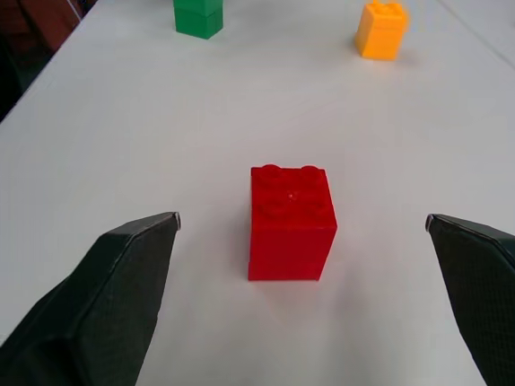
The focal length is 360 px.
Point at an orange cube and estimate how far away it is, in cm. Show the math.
Location: (383, 23)
Endpoints: (360, 23), (402, 36)
Span in pixels = sqrt((402 - 360)^2 + (36 - 23)^2) = 44 px
Actual span ≈ 3.8 cm
Depth = focal length * actual span / span in pixels = 360 * 3.8 / 44 = 31.1 cm
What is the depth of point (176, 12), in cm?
28.9
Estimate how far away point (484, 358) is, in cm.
7.3
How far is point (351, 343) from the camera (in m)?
0.140
